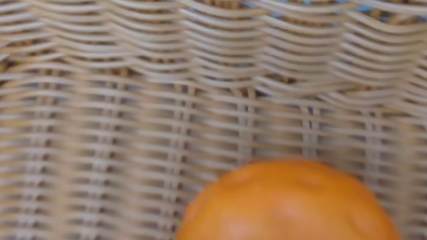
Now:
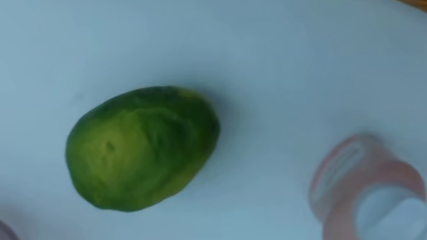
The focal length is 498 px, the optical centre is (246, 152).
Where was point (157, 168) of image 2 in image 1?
out of view
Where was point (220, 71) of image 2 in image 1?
out of view
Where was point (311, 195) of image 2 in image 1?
out of view
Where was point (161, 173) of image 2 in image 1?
out of view
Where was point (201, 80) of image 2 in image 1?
out of view
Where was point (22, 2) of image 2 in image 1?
out of view
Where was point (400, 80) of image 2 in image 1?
out of view
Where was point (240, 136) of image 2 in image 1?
out of view
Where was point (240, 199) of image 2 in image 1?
out of view
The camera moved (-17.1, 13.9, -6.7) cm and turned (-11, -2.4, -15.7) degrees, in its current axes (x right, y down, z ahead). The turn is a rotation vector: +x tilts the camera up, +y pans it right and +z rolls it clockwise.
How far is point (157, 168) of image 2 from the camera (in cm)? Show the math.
Same point in image 1: out of view, so can't triangulate
Depth by eye ≈ 24.9 cm
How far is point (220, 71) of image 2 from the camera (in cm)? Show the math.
Same point in image 1: out of view, so can't triangulate
Depth by eye ≈ 28.8 cm
